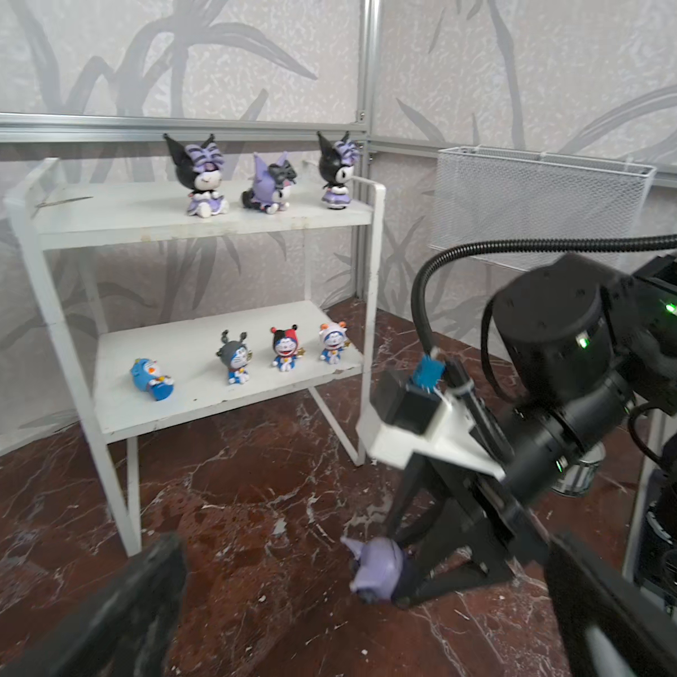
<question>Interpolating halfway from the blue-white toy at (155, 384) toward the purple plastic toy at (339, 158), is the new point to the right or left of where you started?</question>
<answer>right</answer>
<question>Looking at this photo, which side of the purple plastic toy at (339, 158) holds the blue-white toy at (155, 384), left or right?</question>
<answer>left</answer>
